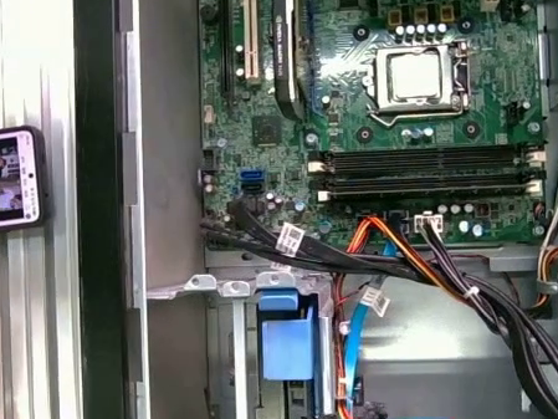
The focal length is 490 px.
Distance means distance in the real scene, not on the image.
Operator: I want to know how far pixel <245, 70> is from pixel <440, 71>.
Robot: about 0.138 m
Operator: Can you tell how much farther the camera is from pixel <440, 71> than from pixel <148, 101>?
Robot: about 0.062 m
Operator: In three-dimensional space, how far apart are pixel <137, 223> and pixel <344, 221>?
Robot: about 0.171 m
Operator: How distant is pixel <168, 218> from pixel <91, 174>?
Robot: about 0.092 m
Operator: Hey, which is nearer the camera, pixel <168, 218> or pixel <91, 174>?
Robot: pixel <91, 174>
